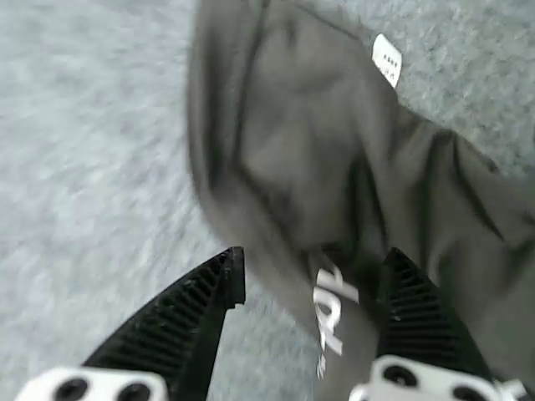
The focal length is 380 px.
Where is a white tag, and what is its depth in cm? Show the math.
Location: (386, 58)
Edges: (373, 41), (399, 74)
Size in pixels = √((399 − 373)² + (74 − 41)²) = 42 px
Real size ≈ 1.5 cm
Depth = focal length × real size ÷ size in pixels = 380 × 1.5 ÷ 42 = 13.6 cm
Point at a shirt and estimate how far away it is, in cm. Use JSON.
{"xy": [334, 167], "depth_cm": 13.9}
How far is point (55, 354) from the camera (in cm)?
17.3
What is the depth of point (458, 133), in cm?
14.2
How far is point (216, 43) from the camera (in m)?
0.127
